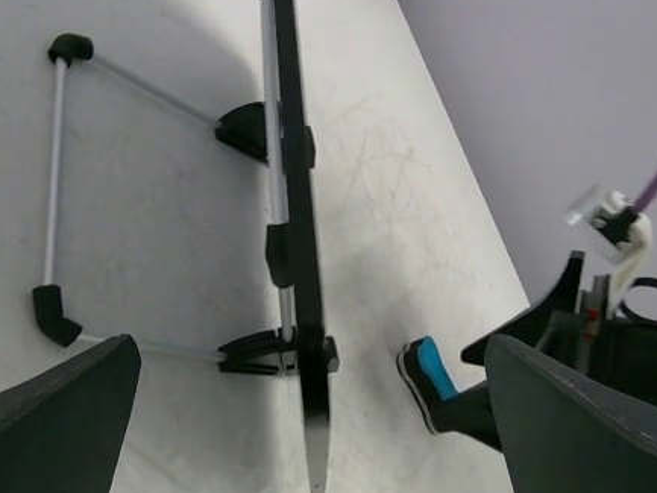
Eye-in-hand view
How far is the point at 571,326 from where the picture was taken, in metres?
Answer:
0.341 metres
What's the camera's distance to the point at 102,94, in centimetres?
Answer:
30.5 centimetres
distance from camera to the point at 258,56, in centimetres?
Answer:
45.2 centimetres
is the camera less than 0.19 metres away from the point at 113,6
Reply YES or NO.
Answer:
NO
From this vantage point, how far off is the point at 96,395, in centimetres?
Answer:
12.1 centimetres
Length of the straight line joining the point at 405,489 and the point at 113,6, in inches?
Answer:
13.6 inches
